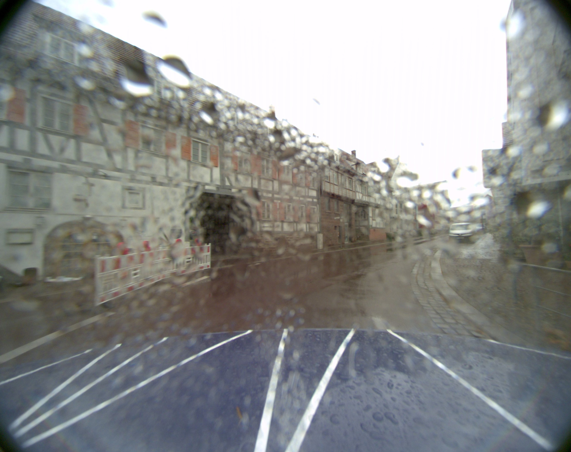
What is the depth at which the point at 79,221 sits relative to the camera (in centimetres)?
723

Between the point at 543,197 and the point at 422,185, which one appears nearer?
the point at 543,197

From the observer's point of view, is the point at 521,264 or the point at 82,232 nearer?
the point at 521,264

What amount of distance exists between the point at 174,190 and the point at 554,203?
1431 cm

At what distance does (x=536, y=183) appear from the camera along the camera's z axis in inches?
251

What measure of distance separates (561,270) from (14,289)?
52.4 feet

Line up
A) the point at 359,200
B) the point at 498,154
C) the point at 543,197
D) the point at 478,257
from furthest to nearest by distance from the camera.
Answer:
the point at 359,200 → the point at 478,257 → the point at 543,197 → the point at 498,154

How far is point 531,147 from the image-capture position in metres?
6.84

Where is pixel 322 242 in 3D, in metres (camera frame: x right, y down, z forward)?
(2.87, 1.14, 16.06)

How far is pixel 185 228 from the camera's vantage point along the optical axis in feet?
31.6

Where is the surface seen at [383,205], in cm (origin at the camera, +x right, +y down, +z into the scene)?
(1299, -304, 2675)

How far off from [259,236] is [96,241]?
291 inches

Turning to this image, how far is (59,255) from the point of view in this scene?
6.87 m

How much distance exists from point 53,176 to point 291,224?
11.2m

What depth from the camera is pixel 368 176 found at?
2363 cm

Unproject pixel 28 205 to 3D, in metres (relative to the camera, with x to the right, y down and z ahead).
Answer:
(-8.48, -0.74, 6.58)

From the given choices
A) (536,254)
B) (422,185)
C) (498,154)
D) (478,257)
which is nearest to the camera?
(498,154)

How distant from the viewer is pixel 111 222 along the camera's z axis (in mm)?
7786

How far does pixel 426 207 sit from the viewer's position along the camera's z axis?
164 ft

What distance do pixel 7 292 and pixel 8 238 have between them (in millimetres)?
1646

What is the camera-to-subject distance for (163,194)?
9037 mm

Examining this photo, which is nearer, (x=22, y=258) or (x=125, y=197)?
(x=22, y=258)

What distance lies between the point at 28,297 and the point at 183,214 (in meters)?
5.28
